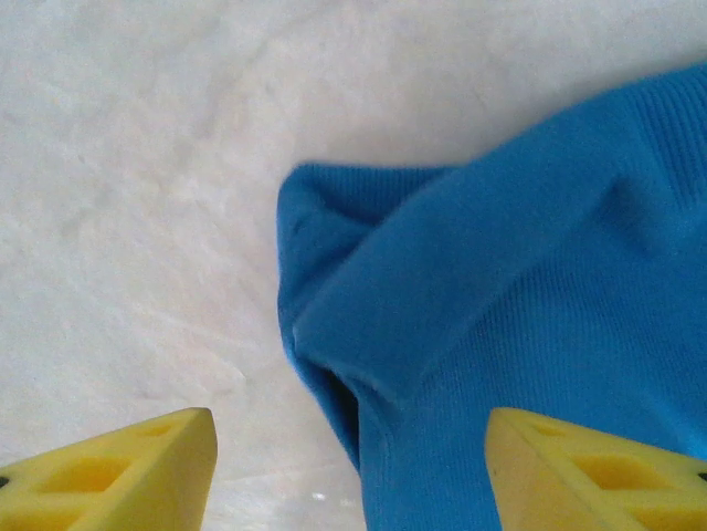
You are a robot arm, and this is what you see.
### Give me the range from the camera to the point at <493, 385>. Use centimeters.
12.9

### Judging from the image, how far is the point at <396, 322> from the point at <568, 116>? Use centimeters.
6.9

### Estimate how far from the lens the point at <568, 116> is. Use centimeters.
11.0

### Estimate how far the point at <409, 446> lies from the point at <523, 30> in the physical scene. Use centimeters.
12.1

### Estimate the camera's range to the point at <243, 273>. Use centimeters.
15.9

